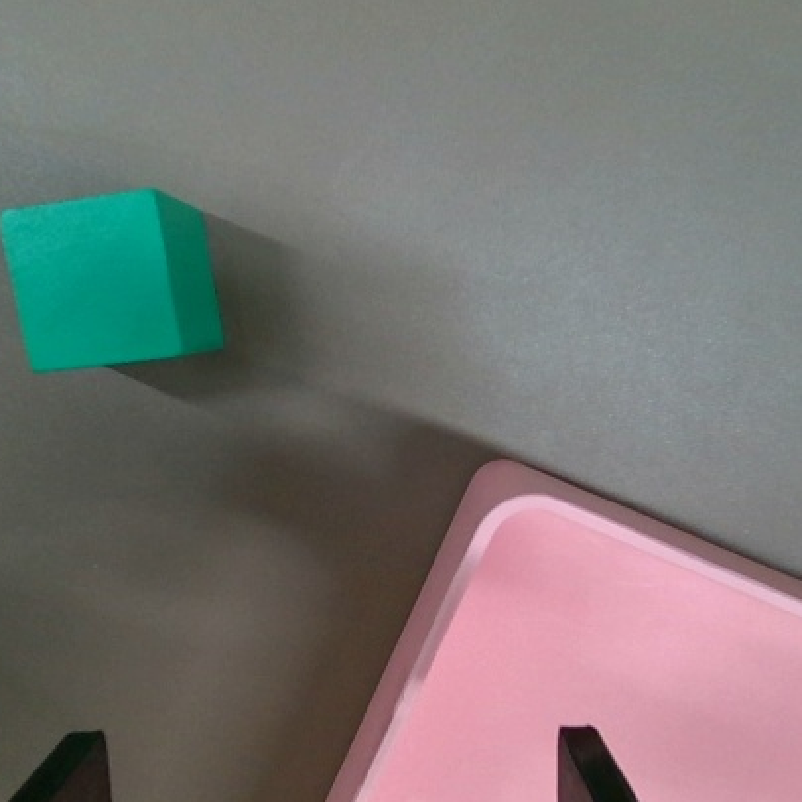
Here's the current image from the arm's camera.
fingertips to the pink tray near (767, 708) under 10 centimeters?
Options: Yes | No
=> No
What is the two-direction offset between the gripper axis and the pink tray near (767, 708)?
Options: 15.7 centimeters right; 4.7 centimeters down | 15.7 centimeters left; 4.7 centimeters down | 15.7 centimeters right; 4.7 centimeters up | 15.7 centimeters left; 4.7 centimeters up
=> 15.7 centimeters right; 4.7 centimeters down
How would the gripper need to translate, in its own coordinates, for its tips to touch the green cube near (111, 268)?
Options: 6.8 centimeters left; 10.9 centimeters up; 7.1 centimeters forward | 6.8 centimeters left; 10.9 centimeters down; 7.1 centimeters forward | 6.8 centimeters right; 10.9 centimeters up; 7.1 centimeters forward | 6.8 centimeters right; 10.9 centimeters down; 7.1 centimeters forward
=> 6.8 centimeters left; 10.9 centimeters up; 7.1 centimeters forward
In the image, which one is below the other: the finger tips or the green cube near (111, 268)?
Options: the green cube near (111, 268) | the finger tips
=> the finger tips
